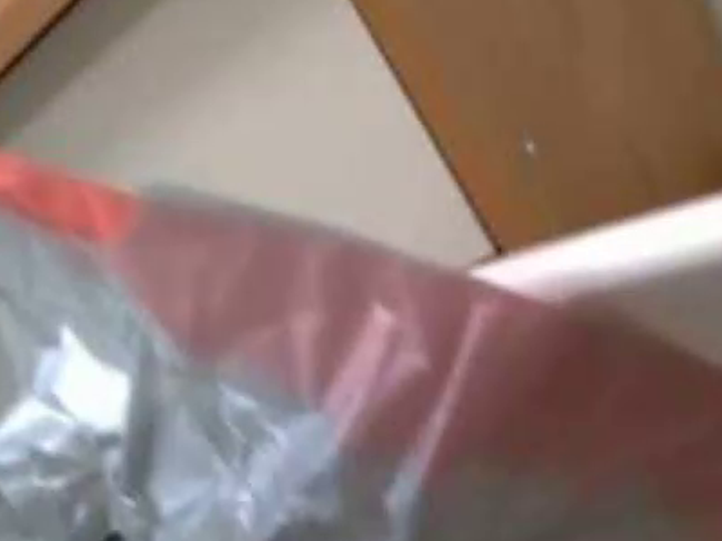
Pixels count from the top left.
* **farther one between the spot at pixel (675,161) and the spot at pixel (418,140):** the spot at pixel (675,161)
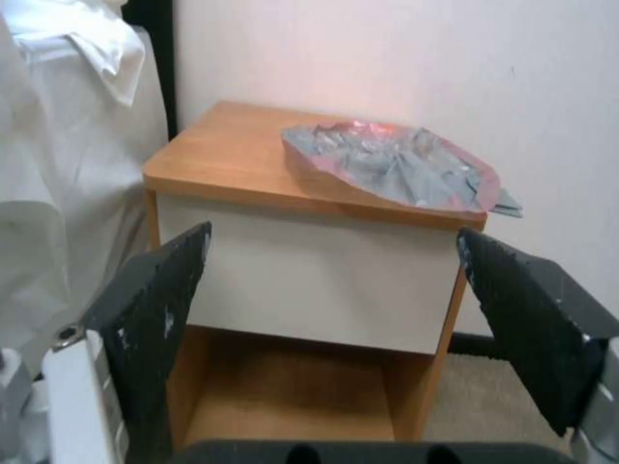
* **farther one between the garbage bag at (393,166) and the table at (226,151):** the table
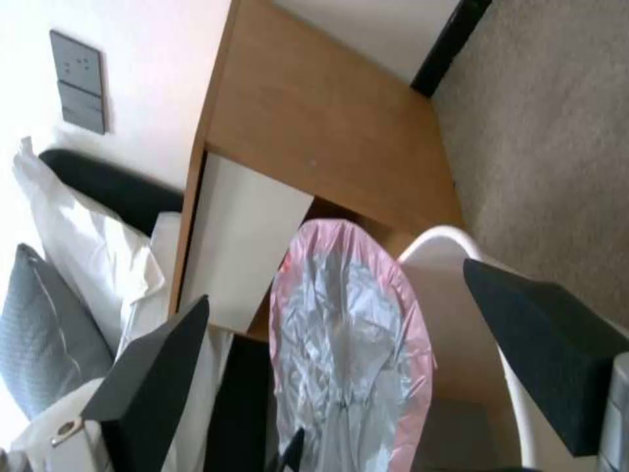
* **farther one between the bag at (346,340) and the spot at pixel (373,140):** the spot at pixel (373,140)
